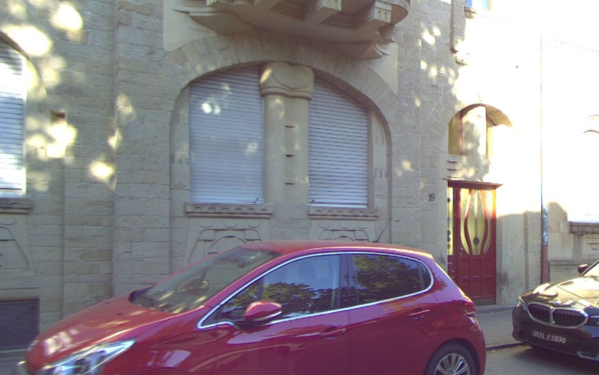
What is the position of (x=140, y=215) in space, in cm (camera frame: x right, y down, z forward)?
(-195, 34, 668)

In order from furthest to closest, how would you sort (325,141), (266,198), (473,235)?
(473,235), (325,141), (266,198)

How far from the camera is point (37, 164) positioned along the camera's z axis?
6592 millimetres

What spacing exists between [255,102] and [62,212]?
2886 mm

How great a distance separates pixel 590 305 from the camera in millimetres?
5726

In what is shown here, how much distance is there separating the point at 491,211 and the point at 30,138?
26.0 ft

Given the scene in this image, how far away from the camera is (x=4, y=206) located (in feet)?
21.0

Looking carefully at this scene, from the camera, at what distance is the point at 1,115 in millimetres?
6668

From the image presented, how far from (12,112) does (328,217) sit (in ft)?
13.9

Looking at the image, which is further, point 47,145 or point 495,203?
point 495,203

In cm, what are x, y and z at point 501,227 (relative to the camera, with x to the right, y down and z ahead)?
(399, 76, 1005)

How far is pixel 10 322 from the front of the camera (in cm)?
645

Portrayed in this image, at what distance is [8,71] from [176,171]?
86.7 inches

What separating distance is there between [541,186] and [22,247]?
29.4 feet

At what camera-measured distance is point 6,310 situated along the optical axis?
21.2 feet

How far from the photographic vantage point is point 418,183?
8925 mm

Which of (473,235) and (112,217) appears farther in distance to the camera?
(473,235)

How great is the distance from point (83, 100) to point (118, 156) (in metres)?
0.81

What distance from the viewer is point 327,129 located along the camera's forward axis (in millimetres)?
8250

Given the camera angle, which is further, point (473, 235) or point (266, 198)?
point (473, 235)

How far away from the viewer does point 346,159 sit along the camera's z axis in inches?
329

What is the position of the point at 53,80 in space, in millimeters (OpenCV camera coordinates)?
(-2918, -1206, 6715)

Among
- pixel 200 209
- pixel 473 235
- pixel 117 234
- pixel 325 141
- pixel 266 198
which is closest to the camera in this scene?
pixel 117 234
